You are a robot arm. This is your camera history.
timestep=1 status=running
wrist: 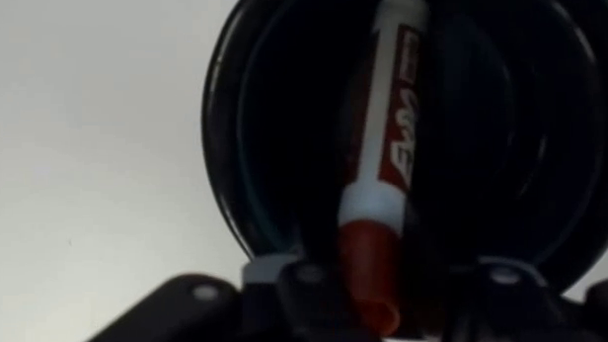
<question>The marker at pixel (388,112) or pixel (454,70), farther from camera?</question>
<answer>pixel (454,70)</answer>
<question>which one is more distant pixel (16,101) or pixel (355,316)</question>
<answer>pixel (16,101)</answer>
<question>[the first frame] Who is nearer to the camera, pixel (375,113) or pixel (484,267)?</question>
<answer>pixel (484,267)</answer>
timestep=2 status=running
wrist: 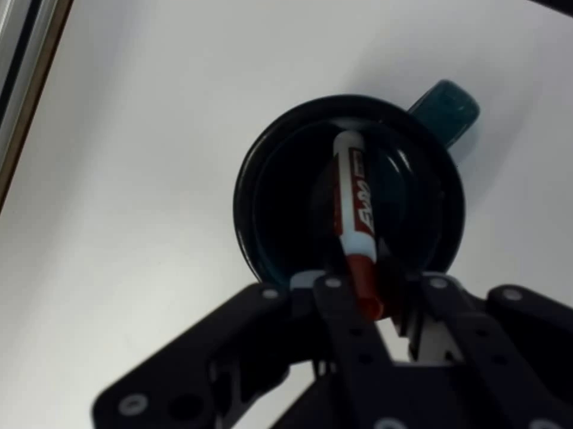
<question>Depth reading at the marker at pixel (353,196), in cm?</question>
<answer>18.1</answer>
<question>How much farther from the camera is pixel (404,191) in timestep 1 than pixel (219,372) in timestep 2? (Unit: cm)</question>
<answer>8.9</answer>
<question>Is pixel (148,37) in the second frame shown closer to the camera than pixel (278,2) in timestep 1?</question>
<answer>no</answer>
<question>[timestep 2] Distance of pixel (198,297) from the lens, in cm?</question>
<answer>30.8</answer>
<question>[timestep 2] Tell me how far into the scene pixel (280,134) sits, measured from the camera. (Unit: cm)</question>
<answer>18.9</answer>
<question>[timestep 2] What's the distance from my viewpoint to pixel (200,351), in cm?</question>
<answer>9.7</answer>
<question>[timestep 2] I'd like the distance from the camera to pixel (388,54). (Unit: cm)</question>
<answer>27.7</answer>
